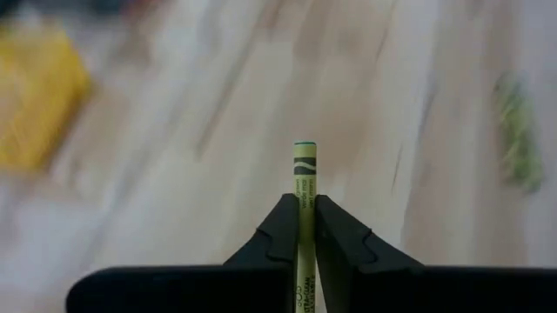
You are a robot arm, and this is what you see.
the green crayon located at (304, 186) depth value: 9.9 cm
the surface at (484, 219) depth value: 19.3 cm
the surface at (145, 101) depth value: 29.4 cm
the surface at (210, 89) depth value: 28.6 cm
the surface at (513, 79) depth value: 23.4 cm
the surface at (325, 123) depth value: 24.7 cm
